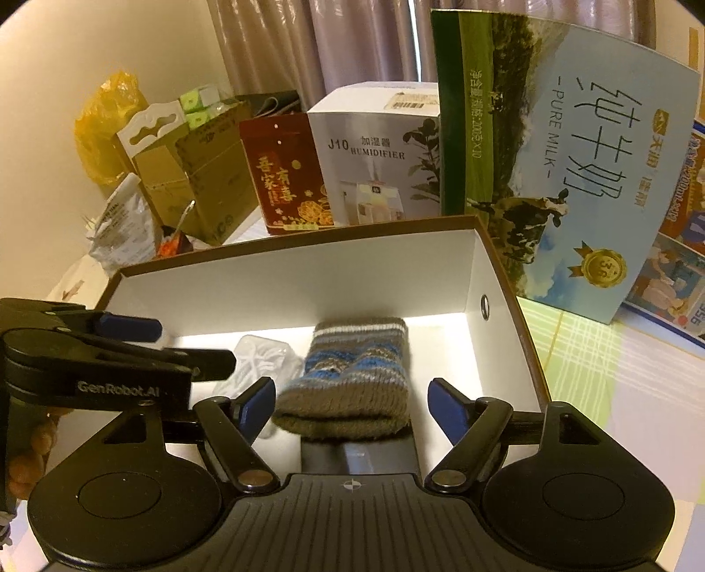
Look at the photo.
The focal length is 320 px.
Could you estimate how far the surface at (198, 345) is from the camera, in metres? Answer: Maybe 0.342m.
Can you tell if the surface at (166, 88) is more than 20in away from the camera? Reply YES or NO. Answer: YES
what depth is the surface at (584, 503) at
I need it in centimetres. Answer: Its depth is about 4.1cm.
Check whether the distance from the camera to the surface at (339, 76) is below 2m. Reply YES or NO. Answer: YES
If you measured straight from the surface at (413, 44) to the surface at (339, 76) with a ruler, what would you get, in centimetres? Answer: 36.2cm
